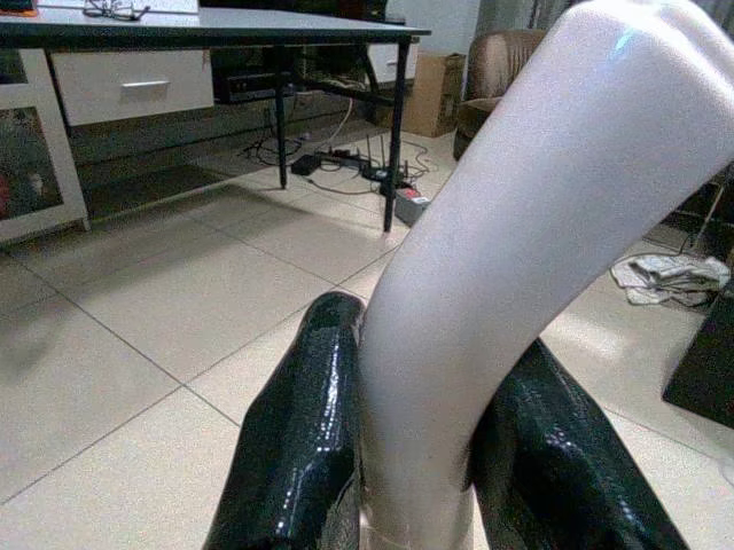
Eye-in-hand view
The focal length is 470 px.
distance from camera to point <458, 361> (inches)	2.5
direct distance point <687, 399>–point <138, 434> (inches)	42.0
point <438, 400> → point <458, 361> length (inches)	0.3
point <438, 319> to point <639, 273> straight line (inches)	59.4
camera-to-point <116, 390> distance (inches)	36.2
